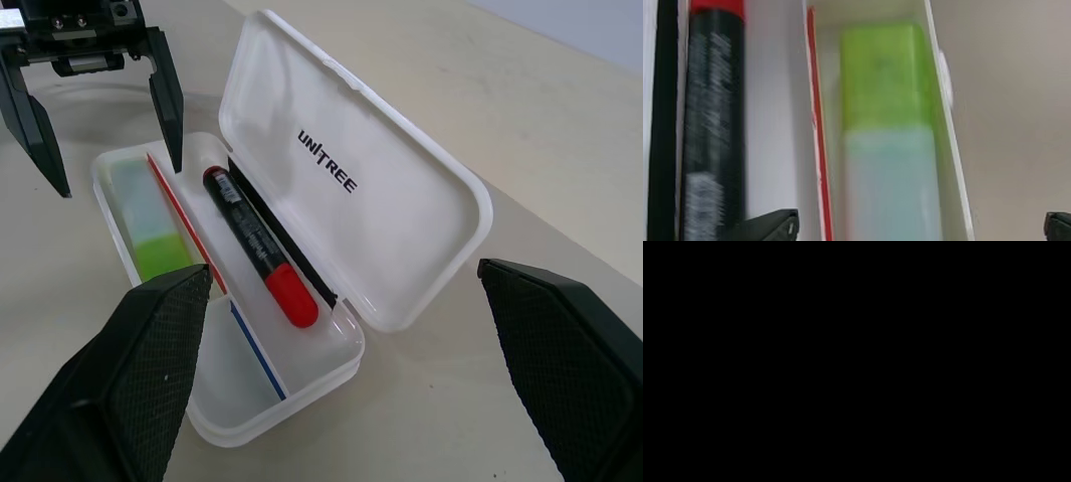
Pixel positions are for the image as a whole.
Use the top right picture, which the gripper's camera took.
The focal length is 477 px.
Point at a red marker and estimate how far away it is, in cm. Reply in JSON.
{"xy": [709, 129], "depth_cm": 12.7}
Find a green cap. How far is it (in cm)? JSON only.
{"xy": [888, 80], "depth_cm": 13.2}
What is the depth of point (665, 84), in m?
0.135
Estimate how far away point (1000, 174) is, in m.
0.144
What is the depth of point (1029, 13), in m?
0.161
